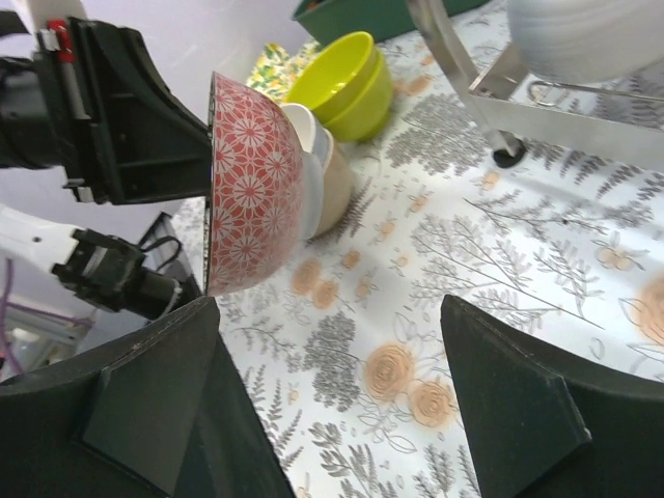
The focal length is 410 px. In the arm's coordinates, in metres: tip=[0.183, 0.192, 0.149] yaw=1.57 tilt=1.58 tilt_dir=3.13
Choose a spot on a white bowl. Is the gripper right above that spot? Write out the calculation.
White bowl: at (579, 42)
Spot straight below the gripper: (486, 408)
Error right in the image ≈ 0.119 m
Error up in the image ≈ 0.115 m
Image right, in the arm's axes = (cos(yaw), sin(yaw)) = (cos(1.57), sin(1.57)) = (0.001, 1.000)
Image up, in the arm's axes = (-sin(yaw), cos(yaw)) = (-1.000, 0.001)
Move = error right × image right + error up × image up = 0.119 × (0.001, 1.000) + 0.115 × (-1.000, 0.001) = (-0.115, 0.119) m
Target = tip + move = (0.183, 0.192) + (-0.115, 0.119) = (0.068, 0.311) m
Distance to move = √((-0.115)² + 0.119²) = 0.165 m
Lined up (within 0.02 m)? 0.165 ≥ 0.02, so no
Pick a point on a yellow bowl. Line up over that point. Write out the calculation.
Yellow bowl: at (363, 119)
Spot straight below the gripper: (486, 408)
Error right in the image ≈ -0.037 m
Error up in the image ≈ 0.283 m
Image right, in the arm's axes = (cos(yaw), sin(yaw)) = (cos(1.57), sin(1.57)) = (0.001, 1.000)
Image up, in the arm's axes = (-sin(yaw), cos(yaw)) = (-1.000, 0.001)
Move = error right × image right + error up × image up = -0.037 × (0.001, 1.000) + 0.283 × (-1.000, 0.001) = (-0.283, -0.037) m
Target = tip + move = (0.183, 0.192) + (-0.283, -0.037) = (-0.100, 0.155) m
Distance to move = √((-0.283)² + (-0.037)²) = 0.285 m
Already lined up (within 0.02 m)? 0.285 ≥ 0.02, so no
